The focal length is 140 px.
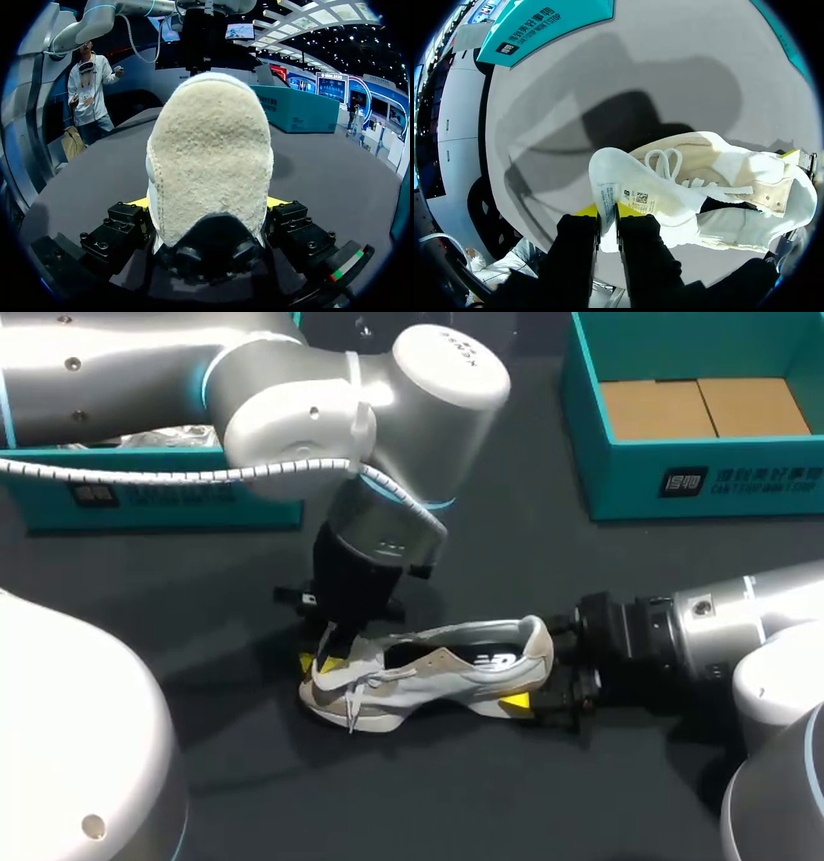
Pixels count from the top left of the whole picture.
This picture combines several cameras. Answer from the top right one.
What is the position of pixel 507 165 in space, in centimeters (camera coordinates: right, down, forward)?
(-33.3, 3.6, 32.2)

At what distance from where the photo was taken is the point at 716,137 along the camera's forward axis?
12.7 centimetres

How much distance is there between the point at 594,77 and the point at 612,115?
0.070m

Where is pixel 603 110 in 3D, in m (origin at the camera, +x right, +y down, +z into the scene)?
(-0.016, -0.061, 0.185)

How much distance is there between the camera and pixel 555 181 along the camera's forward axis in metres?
0.239

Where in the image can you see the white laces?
(667,160)

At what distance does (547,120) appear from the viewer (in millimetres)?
228

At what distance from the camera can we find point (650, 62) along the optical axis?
5.94 inches

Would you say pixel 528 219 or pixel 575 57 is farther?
pixel 528 219

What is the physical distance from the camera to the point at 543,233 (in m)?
0.298

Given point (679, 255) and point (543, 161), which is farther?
point (543, 161)

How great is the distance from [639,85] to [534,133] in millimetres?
222

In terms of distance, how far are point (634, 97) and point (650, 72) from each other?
0.044 meters

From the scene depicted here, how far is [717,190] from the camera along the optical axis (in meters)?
0.123

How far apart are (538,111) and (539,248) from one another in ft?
1.453

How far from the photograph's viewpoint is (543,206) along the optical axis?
0.270 metres

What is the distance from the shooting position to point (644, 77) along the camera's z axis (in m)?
0.158

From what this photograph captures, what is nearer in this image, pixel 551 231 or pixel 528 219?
pixel 551 231
